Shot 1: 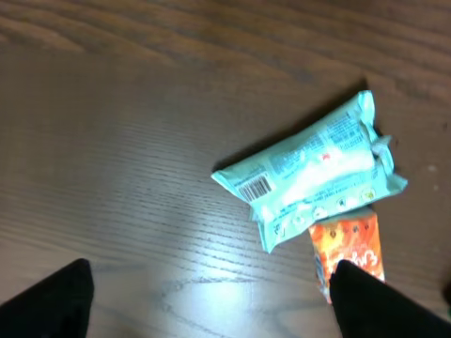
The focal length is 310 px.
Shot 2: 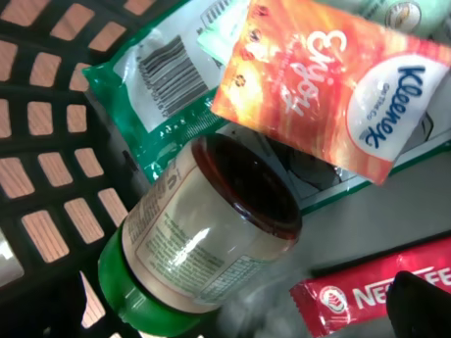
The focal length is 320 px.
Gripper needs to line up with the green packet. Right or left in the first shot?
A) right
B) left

A)

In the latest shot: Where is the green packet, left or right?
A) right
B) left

B)

